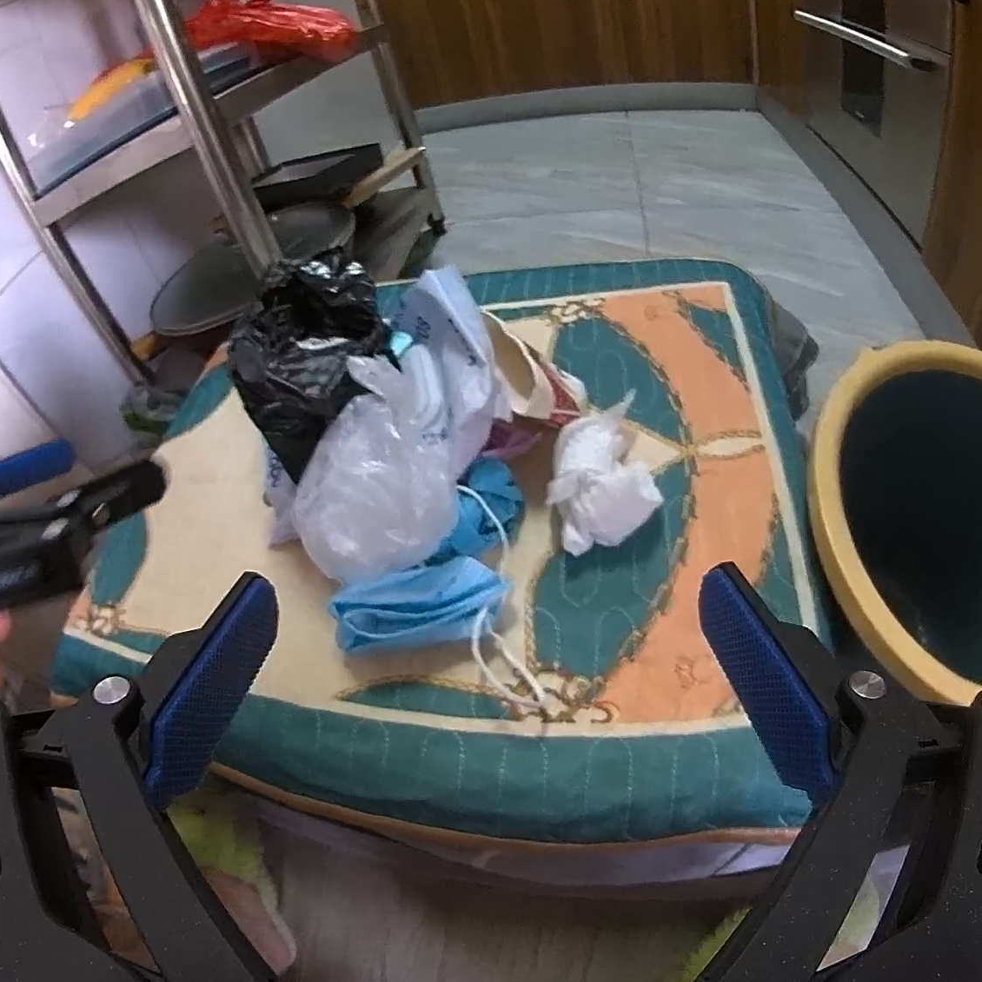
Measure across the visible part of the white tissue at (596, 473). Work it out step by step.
Actual size ≈ 7.3 cm
Edge pixels: (581, 417), (617, 545)
Size in the image = √((617 − 581)² + (545 − 417)²) = 133 px
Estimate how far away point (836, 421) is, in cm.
25.8
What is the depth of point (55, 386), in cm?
57.2
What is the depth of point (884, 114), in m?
0.59
